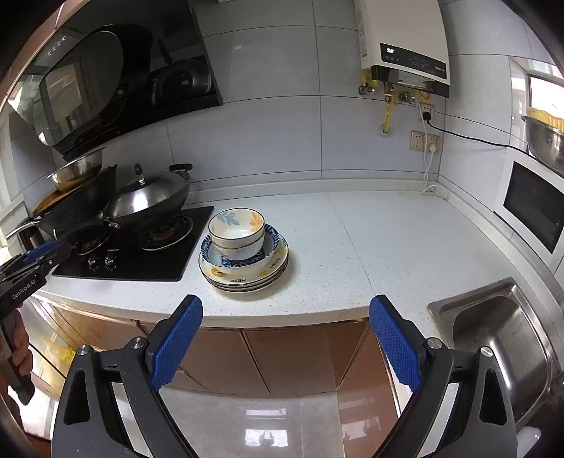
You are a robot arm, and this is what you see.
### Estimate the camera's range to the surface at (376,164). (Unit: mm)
811 millimeters

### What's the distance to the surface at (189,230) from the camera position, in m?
0.623 meters

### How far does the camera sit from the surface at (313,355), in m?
0.513 meters

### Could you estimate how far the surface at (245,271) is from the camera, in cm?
39.8 centimeters

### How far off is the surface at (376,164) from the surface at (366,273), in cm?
56.3 centimeters

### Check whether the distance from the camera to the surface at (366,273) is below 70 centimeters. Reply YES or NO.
YES

